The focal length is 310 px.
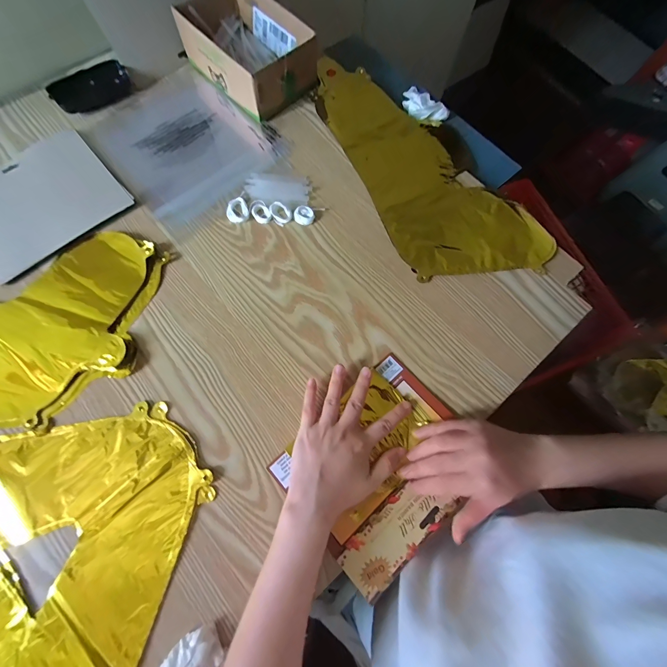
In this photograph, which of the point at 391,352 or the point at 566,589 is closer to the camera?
the point at 566,589

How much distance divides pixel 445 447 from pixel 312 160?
16.88 inches

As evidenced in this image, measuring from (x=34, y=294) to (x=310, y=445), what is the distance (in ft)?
1.30

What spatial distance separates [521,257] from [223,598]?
0.53 meters

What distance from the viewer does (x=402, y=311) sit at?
40.6cm

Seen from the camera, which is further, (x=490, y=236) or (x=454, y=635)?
(x=490, y=236)

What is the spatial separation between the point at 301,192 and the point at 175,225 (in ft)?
0.59

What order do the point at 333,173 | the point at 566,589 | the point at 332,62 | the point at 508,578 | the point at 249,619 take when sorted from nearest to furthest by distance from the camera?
1. the point at 566,589
2. the point at 508,578
3. the point at 249,619
4. the point at 333,173
5. the point at 332,62

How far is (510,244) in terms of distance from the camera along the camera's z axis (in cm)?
43.8

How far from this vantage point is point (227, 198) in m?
0.45

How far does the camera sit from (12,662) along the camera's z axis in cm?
28.9

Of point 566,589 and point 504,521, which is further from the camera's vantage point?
point 504,521

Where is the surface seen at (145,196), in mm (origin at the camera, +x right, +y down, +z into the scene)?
(-264, -193, 443)

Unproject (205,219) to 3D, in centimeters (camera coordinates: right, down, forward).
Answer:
(-17.8, -15.9, 43.8)

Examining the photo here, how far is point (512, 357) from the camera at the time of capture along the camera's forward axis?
0.39 m

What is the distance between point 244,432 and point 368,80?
0.57 m

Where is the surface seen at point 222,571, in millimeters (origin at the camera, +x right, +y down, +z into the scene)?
(-112, 240, 316)

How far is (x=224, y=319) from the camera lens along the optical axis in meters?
0.39

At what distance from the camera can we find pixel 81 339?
37.4cm

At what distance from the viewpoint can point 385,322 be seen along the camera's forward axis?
1.311 ft

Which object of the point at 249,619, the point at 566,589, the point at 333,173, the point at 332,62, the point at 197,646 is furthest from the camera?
the point at 332,62

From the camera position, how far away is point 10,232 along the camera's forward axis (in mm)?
423
